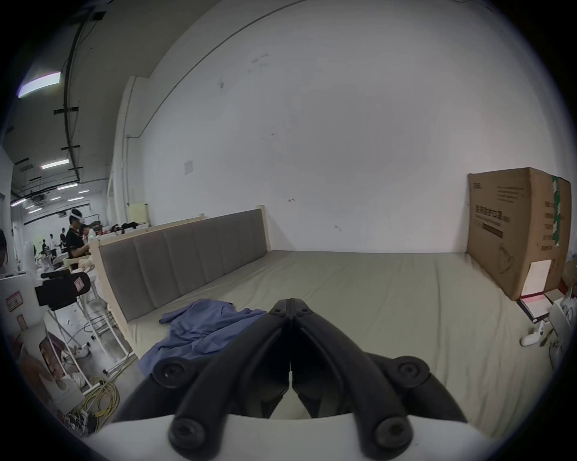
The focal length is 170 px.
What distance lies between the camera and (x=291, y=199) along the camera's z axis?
125.4 cm

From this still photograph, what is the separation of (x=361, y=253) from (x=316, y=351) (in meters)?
1.095

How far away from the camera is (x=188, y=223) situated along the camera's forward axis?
31.20 inches

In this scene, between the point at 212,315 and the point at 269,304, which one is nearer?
the point at 212,315

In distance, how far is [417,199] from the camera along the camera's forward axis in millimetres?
834

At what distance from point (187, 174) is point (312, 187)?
168.3 cm

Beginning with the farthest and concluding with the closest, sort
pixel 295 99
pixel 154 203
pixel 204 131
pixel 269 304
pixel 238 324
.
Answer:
pixel 154 203, pixel 204 131, pixel 295 99, pixel 269 304, pixel 238 324

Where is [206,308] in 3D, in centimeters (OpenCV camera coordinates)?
(-33.3, 31.8, 59.8)

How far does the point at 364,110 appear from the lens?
853 mm

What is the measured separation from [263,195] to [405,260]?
113.3 cm

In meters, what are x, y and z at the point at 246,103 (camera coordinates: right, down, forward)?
(-0.381, -1.171, 1.253)

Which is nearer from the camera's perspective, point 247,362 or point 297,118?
point 247,362

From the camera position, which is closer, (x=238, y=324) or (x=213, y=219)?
(x=238, y=324)

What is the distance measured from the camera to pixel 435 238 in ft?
2.670

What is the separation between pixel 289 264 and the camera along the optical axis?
1.043 metres

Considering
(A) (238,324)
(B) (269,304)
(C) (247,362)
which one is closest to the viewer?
(C) (247,362)

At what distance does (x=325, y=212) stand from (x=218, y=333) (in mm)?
966

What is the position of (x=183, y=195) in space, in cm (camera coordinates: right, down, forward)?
(-141.6, -47.4, 200.0)

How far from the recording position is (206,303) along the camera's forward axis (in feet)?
2.055

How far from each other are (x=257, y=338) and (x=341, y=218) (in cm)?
110.8

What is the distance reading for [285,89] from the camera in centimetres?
105.7

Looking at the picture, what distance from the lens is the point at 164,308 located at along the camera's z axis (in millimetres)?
609

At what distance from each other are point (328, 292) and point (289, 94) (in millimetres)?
1389
